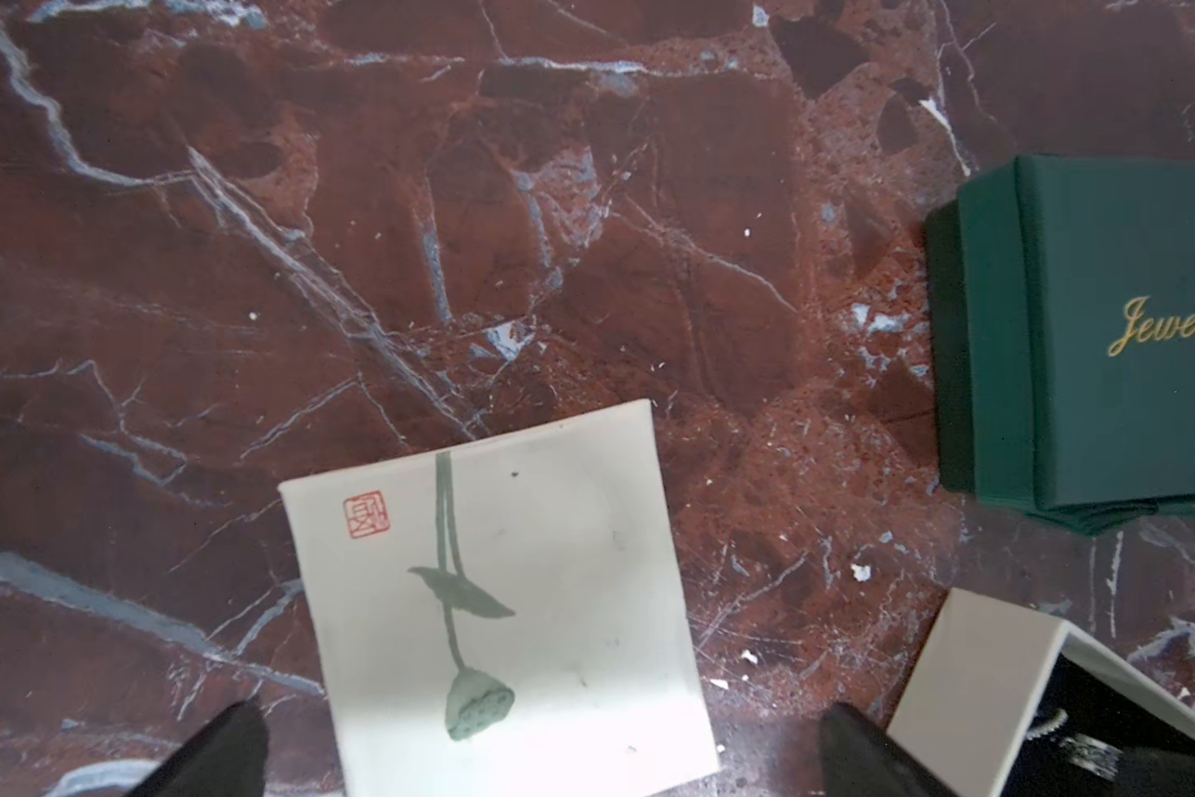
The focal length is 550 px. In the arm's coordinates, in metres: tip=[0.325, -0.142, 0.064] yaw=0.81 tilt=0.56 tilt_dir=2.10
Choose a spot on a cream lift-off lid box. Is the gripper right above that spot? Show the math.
Cream lift-off lid box: at (493, 575)
Going straight down, the gripper lands at: (523, 667)
Gap right in the image ≈ -0.007 m
Gap up in the image ≈ 0.020 m
Image right, in the arm's axes = (cos(yaw), sin(yaw)) = (cos(0.81), sin(0.81)) = (0.689, 0.724)
Image up, in the arm's axes = (-sin(yaw), cos(yaw)) = (-0.724, 0.689)
Move = gap right × image right + gap up × image up = -0.007 × (0.689, 0.724) + 0.020 × (-0.724, 0.689) = (-0.019, 0.009) m
New position = tip + move = (0.325, -0.142) + (-0.019, 0.009) = (0.306, -0.133) m
Distance to move = √((-0.019)² + 0.009²) = 0.021 m
Lined up (within 0.02 m)? 0.021 ≥ 0.02, so no
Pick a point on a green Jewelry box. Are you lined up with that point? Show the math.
Green Jewelry box: at (1111, 273)
Going straight down, the gripper lands at: (523, 667)
Gap right in the image ≈ 0.149 m
Gap up in the image ≈ 0.089 m
Image right, in the arm's axes = (cos(yaw), sin(yaw)) = (cos(0.81), sin(0.81)) = (0.689, 0.724)
Image up, in the arm's axes = (-sin(yaw), cos(yaw)) = (-0.724, 0.689)
Move = gap right × image right + gap up × image up = 0.149 × (0.689, 0.724) + 0.089 × (-0.724, 0.689) = (0.038, 0.169) m
New position = tip + move = (0.325, -0.142) + (0.038, 0.169) = (0.363, 0.027) m
Distance to move = √(0.038² + 0.169²) = 0.173 m
Lined up (within 0.02 m)? 0.173 ≥ 0.02, so no
